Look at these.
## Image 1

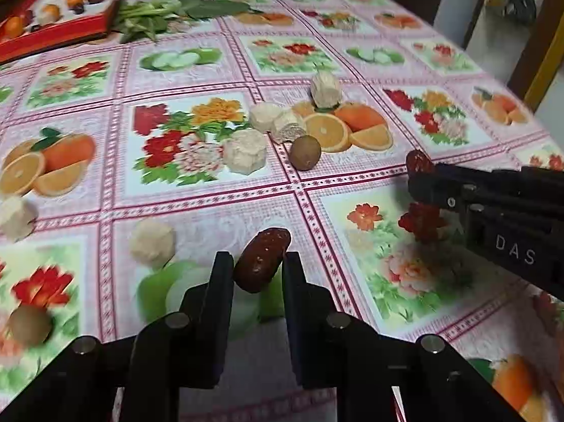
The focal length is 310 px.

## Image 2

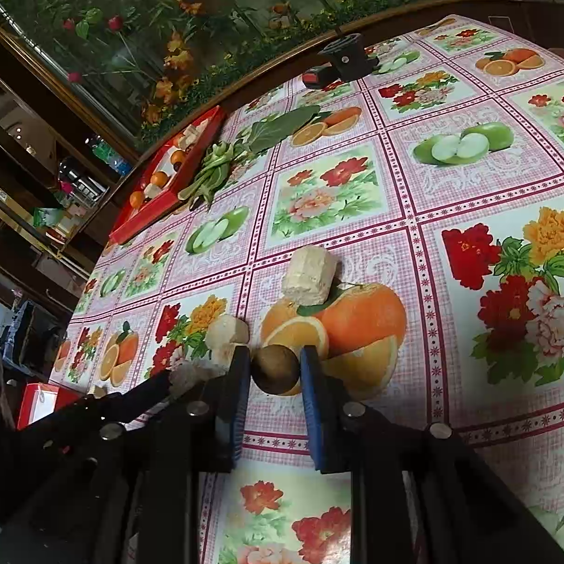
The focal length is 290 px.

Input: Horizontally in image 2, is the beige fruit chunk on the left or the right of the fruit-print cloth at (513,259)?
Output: Left.
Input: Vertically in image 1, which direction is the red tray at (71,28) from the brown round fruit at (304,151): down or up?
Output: Up.
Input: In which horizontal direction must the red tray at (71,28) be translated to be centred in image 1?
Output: Right.
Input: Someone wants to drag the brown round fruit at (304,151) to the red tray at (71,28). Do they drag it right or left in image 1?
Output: Left.
